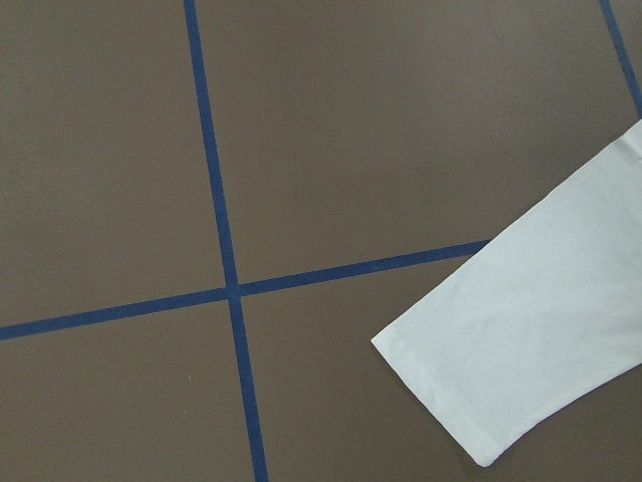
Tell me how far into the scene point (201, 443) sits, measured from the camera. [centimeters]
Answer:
35.7 centimeters.
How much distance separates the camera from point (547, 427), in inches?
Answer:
14.8 inches.
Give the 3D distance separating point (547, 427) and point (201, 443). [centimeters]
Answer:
27.5 centimeters.
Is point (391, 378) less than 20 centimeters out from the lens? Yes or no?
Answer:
No.
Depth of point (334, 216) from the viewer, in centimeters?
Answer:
39.8 centimeters.
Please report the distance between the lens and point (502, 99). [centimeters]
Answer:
42.8 centimeters.
